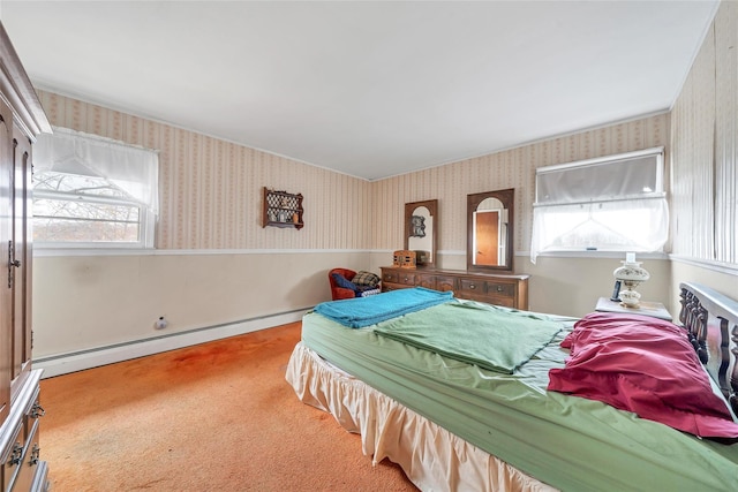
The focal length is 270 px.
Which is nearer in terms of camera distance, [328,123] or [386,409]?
[386,409]

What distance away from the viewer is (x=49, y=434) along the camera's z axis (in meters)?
1.65

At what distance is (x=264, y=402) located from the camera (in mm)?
2029

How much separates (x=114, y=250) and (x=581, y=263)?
4922mm

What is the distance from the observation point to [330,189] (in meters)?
4.61

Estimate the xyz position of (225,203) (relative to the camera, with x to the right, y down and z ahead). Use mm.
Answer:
(-1823, -542, 3441)

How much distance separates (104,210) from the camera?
270 centimetres

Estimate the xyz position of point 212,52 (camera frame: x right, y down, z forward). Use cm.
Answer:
(-108, -134, 187)

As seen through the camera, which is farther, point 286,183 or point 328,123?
point 286,183

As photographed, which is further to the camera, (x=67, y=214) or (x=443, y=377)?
(x=67, y=214)

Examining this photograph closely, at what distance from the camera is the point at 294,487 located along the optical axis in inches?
52.3

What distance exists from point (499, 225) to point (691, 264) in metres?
1.80

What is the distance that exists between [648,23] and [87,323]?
4.89 metres

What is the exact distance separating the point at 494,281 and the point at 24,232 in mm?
3607

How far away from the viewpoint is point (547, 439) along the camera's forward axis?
94 cm

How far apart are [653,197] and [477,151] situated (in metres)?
1.86

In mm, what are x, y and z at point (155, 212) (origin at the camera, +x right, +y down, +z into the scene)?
(-2278, -356, 2887)

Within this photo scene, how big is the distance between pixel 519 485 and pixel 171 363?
3.01m

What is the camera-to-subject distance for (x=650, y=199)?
2670mm

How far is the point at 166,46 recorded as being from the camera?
1.82 metres

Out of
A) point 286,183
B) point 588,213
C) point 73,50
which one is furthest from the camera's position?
point 286,183

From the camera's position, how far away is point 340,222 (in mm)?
4797

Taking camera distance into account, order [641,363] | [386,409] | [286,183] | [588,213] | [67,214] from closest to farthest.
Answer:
1. [641,363]
2. [386,409]
3. [67,214]
4. [588,213]
5. [286,183]
